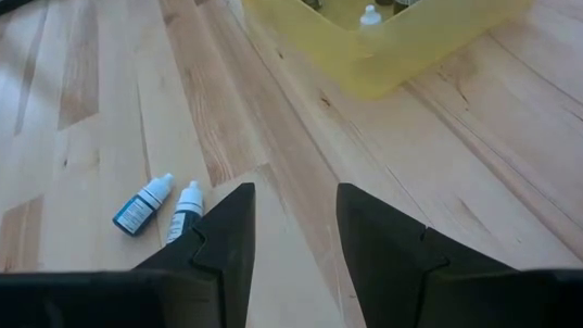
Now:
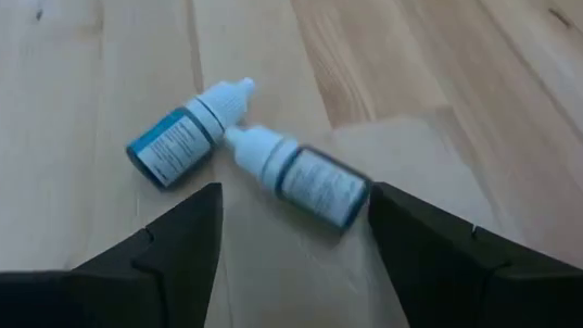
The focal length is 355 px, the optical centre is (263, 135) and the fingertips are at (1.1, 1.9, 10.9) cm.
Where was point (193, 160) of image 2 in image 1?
[144, 218]
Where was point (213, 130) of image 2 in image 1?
[152, 202]
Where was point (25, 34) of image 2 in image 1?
[59, 175]
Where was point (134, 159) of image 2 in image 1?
[116, 223]
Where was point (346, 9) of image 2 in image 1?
[222, 121]
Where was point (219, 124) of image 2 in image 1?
[155, 199]
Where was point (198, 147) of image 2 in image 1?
[145, 212]
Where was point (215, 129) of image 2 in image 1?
[153, 202]
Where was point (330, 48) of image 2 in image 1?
[213, 145]
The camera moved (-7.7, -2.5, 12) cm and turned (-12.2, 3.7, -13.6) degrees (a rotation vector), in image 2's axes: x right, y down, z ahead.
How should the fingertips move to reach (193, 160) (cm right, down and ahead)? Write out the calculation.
Match in image 1: (144, 218)
Lens distortion: small
Without the rotation = (144, 218) rotated by (12.2, -3.7, 13.6) degrees = (113, 110)
Disparity in x = 113 - 193 = -80 px
Pixels from centre = 113 - 263 = -150 px
Depth = (focal length * move right - pixels from centre * move ahead) / disparity = (355 * (-7.7) - (-150) * 12) / (-80) = (-2733.5 - (-1800)) / (-80) = -933.5 / (-80) = 11.7 cm
Right of the camera = (x - centre x) * depth / focal length = (193 - 263) * 11.7 / 355 = -2.3 cm
Down from the camera = (y - centre y) * depth / focal length = (160 - 135) * 11.7 / 355 = 0.8 cm
From the fingertips = (right, down, depth) - fingertips = (-2.3, 0.8, 11.7) - (1.1, 1.9, 10.9) = (-3.4, -1.1, 0.8) cm
Is that point where the fingertips would close? maybe
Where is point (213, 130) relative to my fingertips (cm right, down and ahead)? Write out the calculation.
Match in image 1: (152, 202)
Lens distortion: small
Without the rotation = (152, 202) rotated by (12.2, -3.7, 13.6) degrees = (124, 96)
Disparity in x = 124 - 213 = -89 px
Pixels from centre = 124 - 263 = -139 px
Depth = (focal length * move right - pixels from centre * move ahead) / disparity = (355 * (-7.7) - (-139) * 12) / (-89) = (-2733.5 - (-1668)) / (-89) = -1065.5 / (-89) = 12.0 cm
Right of the camera = (x - centre x) * depth / focal length = (213 - 263) * 12.0 / 355 = -1.7 cm
Down from the camera = (y - centre y) * depth / focal length = (130 - 135) * 12.0 / 355 = -0.2 cm
From the fingertips = (right, down, depth) - fingertips = (-1.7, -0.2, 12.0) - (1.1, 1.9, 10.9) = (-2.8, -2.1, 1.1) cm
Is that point where the fingertips would close? no
